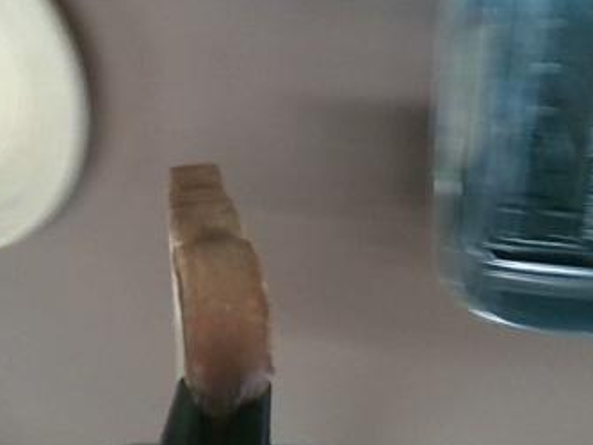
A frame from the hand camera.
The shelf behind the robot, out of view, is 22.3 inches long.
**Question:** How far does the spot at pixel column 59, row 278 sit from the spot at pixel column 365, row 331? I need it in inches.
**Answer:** 11.3 inches

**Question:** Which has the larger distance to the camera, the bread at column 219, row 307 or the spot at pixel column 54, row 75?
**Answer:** The spot at pixel column 54, row 75

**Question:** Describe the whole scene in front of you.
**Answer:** My dark gripper is holding a piece of what looks like bread, seen along its brown edge, over a plain surface. A pale round object, perhaps a plate, is cut off at the left edge of the view. On the right is part of a shiny bluish object with rounded corners and a dark interior, and the picture is somewhat blurry.

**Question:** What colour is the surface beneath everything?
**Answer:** It is a dull pinkish grey-brown.

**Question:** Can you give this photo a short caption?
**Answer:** A gripper holds up a brown-crusted piece of food above a plain tabletop.

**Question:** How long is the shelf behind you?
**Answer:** 22.3 inches

